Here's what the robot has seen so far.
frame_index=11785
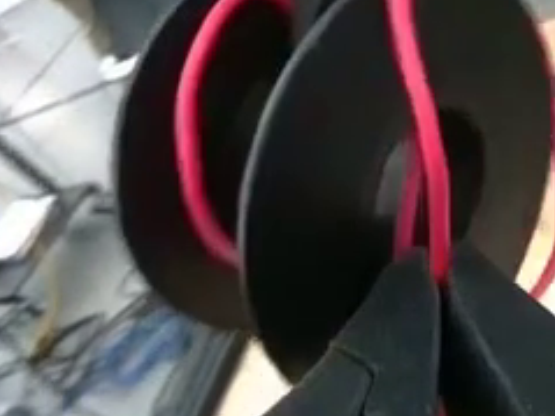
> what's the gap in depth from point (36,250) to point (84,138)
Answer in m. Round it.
About 0.8 meters.
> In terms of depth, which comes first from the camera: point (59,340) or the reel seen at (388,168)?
The reel seen at (388,168).
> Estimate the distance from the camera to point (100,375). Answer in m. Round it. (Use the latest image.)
About 2.3 meters.
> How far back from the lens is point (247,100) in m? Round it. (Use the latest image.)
About 0.1 meters.
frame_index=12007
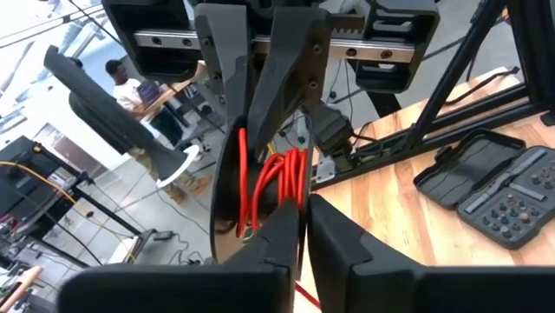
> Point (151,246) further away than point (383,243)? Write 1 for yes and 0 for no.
1
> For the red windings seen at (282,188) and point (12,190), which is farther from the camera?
Point (12,190).
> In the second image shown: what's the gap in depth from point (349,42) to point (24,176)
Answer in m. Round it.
About 2.0 meters.
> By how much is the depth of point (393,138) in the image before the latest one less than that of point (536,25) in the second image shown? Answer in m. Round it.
0.3 meters.
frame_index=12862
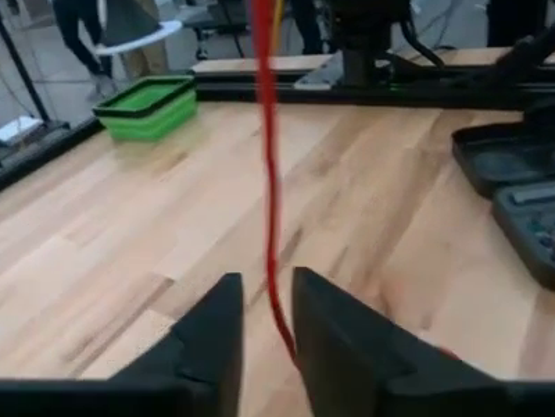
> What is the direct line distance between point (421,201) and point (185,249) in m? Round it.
About 0.2 meters.
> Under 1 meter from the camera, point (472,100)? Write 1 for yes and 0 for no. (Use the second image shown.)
1
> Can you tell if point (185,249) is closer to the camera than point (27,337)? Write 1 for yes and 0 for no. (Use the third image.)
0
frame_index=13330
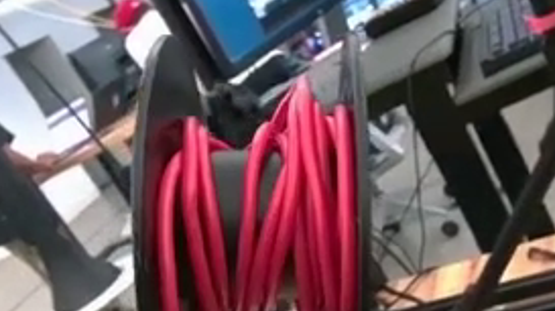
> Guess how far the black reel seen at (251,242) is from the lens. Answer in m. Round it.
About 0.1 meters.
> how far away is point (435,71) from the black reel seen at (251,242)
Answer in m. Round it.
About 1.0 meters.
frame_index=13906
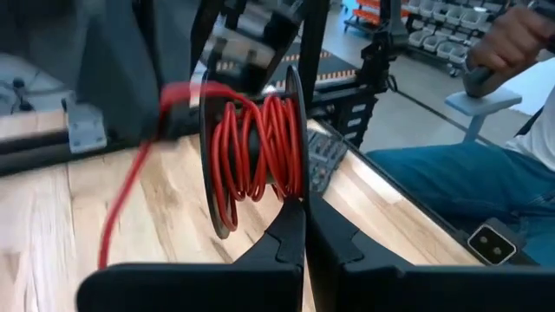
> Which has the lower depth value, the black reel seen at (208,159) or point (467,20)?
The black reel seen at (208,159).
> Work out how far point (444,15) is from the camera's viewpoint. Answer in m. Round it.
About 3.0 meters.
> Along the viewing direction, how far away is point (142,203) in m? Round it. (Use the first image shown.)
About 0.1 meters.
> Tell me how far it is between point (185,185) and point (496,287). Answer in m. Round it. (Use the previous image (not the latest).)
About 0.8 meters.
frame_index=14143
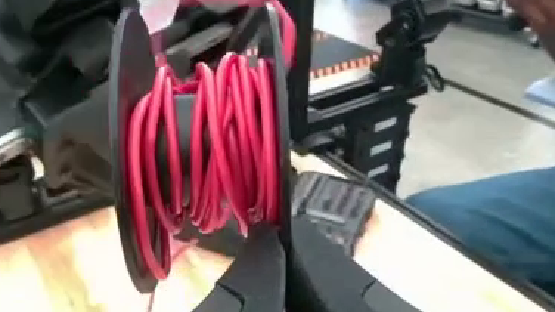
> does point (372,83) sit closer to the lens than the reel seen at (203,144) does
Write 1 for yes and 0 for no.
0
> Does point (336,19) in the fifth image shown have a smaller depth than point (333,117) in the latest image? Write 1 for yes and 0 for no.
0
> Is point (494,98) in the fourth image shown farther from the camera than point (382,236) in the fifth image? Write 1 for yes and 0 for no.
1
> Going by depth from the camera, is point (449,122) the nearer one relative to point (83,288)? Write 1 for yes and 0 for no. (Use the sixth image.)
0
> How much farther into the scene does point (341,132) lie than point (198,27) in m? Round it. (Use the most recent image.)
About 0.5 meters.
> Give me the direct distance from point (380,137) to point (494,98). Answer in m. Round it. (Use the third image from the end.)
About 1.6 meters.
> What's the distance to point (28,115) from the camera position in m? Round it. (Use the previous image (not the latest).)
About 0.5 meters.
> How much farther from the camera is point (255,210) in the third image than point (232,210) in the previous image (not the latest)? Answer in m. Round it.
0.3 meters.
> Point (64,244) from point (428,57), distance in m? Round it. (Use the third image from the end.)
About 1.6 meters.
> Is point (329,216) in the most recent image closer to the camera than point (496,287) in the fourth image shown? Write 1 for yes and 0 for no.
1
